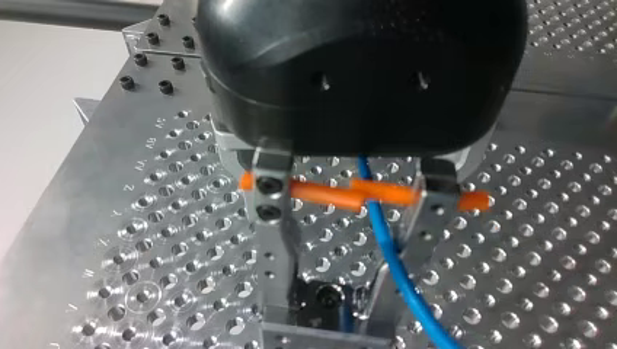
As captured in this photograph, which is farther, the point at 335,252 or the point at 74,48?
the point at 74,48

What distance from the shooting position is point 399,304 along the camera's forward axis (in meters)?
0.090

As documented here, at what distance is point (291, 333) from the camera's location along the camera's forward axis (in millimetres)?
95

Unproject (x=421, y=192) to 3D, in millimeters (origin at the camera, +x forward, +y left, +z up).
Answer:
(62, -15, -1)

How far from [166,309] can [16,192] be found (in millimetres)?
149

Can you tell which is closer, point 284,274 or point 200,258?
point 284,274

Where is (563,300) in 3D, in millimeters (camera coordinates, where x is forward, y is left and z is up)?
(239, -135, -60)

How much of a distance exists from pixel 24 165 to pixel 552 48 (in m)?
0.436

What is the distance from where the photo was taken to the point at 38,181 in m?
0.301

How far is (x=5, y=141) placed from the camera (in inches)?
12.74

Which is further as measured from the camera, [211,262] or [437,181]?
[211,262]

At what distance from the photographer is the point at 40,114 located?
348 mm

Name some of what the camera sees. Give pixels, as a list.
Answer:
- blue cable (389, 247)

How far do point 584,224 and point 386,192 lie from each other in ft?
0.841

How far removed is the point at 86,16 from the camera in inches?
17.94

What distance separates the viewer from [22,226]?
252mm

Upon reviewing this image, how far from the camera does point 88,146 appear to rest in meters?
0.293

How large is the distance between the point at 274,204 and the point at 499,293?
211 mm
